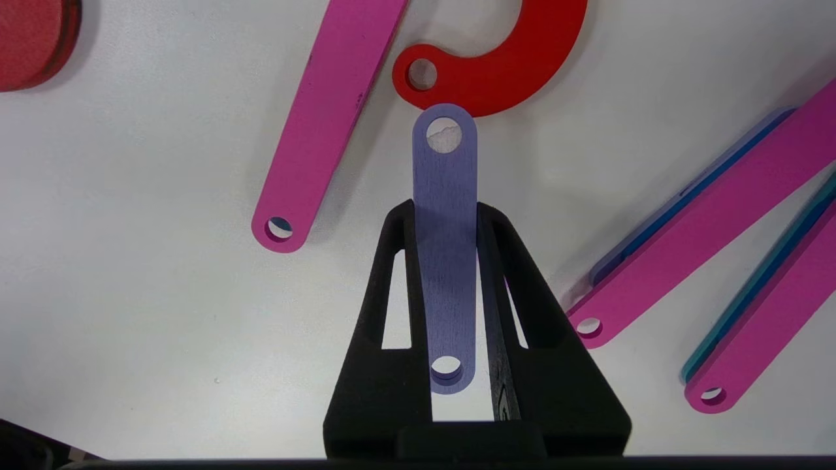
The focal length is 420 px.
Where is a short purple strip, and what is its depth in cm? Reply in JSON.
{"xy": [444, 170], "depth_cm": 11.3}
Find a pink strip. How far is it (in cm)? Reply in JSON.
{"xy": [326, 124], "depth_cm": 13.4}
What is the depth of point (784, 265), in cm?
15.0
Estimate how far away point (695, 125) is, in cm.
14.0
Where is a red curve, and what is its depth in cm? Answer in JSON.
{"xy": [496, 78], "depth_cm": 13.1}
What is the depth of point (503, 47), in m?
0.13
